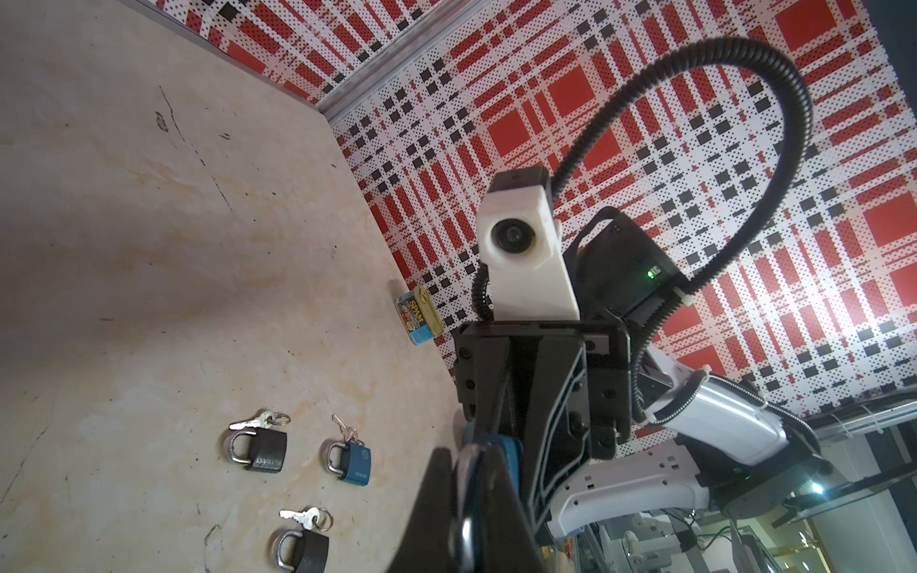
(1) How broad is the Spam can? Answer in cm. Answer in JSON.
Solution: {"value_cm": 6.8}
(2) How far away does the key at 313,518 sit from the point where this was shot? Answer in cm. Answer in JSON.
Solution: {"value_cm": 30.5}
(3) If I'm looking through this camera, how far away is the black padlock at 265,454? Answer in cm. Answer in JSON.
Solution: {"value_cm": 28.0}
